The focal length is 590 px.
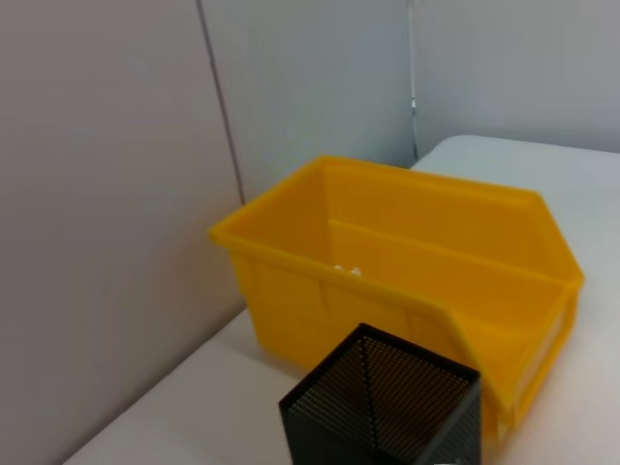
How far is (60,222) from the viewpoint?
0.38 m

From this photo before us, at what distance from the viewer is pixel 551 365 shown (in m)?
0.43

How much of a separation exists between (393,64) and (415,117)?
0.12 metres

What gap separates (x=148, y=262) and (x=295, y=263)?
0.13 m

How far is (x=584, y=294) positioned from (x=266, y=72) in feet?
1.08

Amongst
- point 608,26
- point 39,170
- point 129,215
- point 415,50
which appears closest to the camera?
point 39,170

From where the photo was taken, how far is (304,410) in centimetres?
30.4

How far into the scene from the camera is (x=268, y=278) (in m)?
0.41

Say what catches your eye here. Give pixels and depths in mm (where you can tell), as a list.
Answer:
- pen holder (387, 407): 346 mm
- bin (406, 282)

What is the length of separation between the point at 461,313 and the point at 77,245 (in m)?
0.29

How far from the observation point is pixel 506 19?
28.57 inches

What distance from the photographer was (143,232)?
1.428 ft

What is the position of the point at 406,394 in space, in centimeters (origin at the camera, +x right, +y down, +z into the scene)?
(5.7, 8.9, 32.9)

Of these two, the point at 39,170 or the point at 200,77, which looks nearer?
the point at 39,170

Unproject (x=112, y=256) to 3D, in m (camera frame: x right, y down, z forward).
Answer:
(-0.134, 0.015, 0.417)

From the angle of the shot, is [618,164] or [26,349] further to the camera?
[618,164]

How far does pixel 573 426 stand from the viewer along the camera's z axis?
38.3 cm

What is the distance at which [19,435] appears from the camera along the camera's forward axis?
0.39 metres
